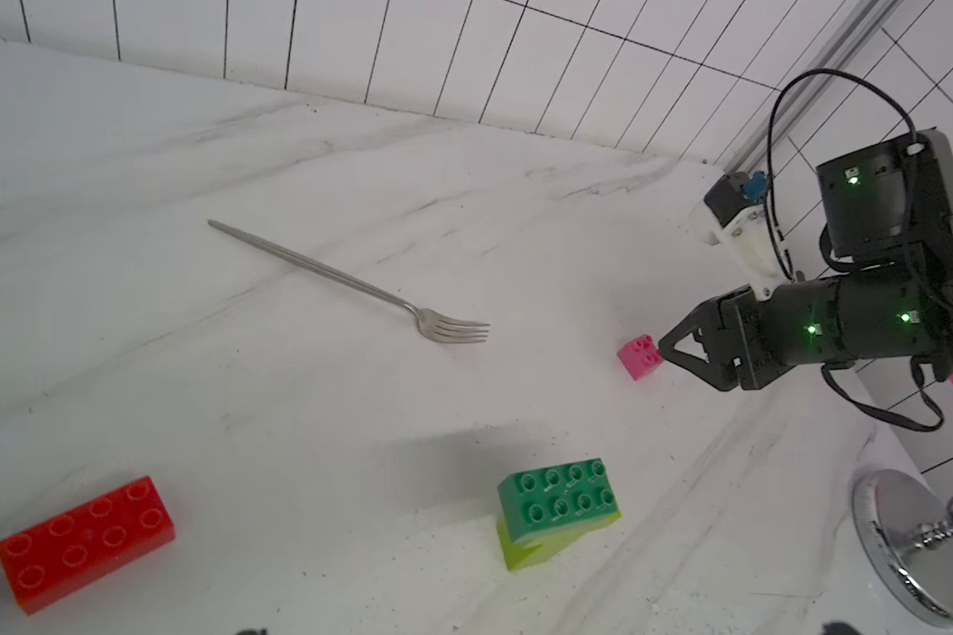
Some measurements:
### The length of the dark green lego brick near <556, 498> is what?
close to 6.7 centimeters

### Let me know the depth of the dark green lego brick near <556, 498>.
It's about 31.4 centimeters away.

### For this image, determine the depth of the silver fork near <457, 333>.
Looks like 45.8 centimeters.

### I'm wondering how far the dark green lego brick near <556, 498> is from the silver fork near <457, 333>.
Around 18.4 centimeters.

